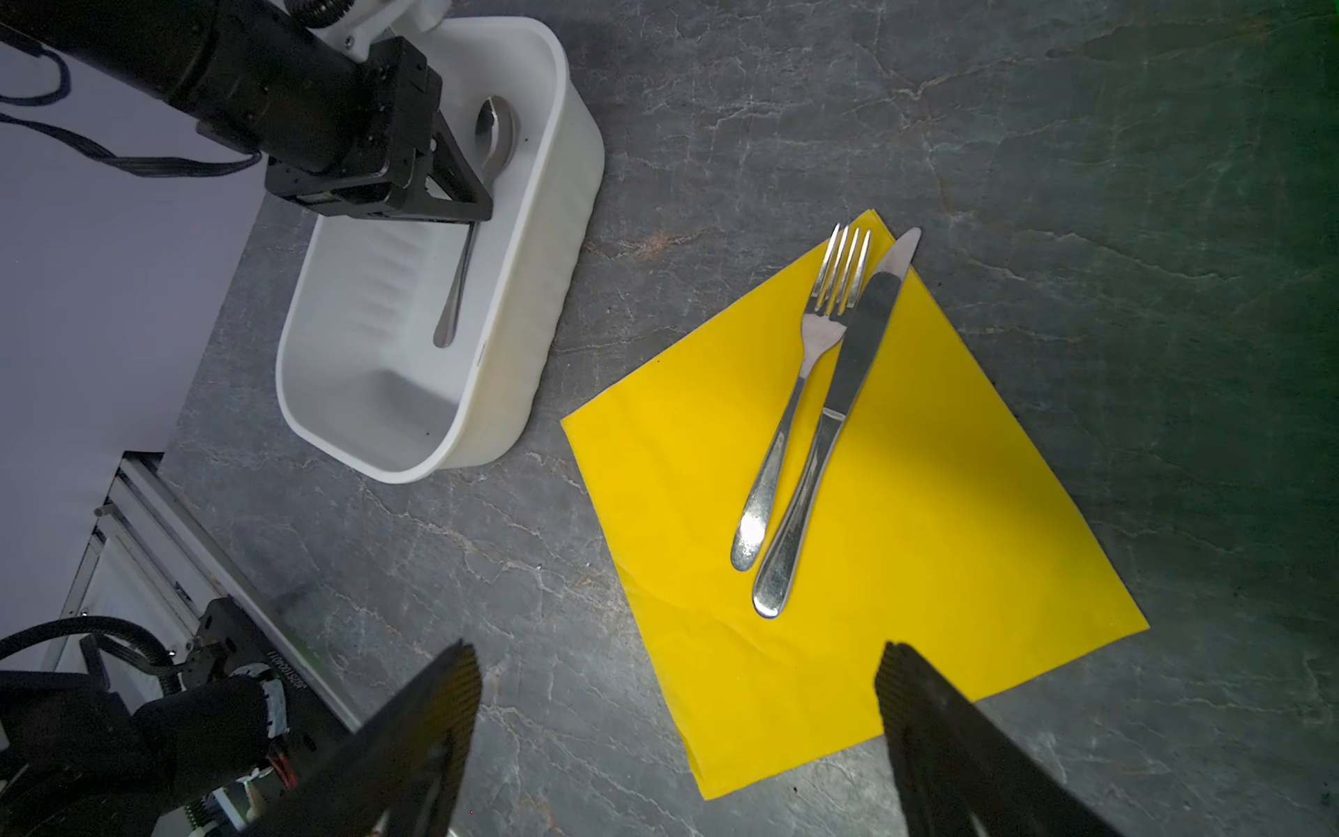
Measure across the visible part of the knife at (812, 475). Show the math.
True span ~ 18.5 cm
Opposite edges: (761, 616), (900, 237)
Span in pixels = sqrt((900 - 761)**2 + (616 - 237)**2) = 404 px
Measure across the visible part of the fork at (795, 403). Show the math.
True span ~ 17.1 cm
Opposite edges: (737, 569), (858, 229)
Span in pixels = sqrt((858 - 737)**2 + (569 - 229)**2) = 361 px
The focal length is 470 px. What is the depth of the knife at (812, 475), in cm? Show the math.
Depth = focal length * true span / span in pixels = 470 * 18.5 / 404 = 21.5 cm
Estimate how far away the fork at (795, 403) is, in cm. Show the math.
Depth = focal length * true span / span in pixels = 470 * 17.1 / 361 = 22.3 cm
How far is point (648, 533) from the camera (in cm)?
25.5
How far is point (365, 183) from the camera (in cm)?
23.0
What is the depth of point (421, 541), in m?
0.32
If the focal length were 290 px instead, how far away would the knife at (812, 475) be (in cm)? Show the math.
Depth = focal length * true span / span in pixels = 290 * 18.5 / 404 = 13.3 cm
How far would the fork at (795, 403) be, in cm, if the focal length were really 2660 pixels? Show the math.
Depth = focal length * true span / span in pixels = 2660 * 17.1 / 361 = 126.0 cm
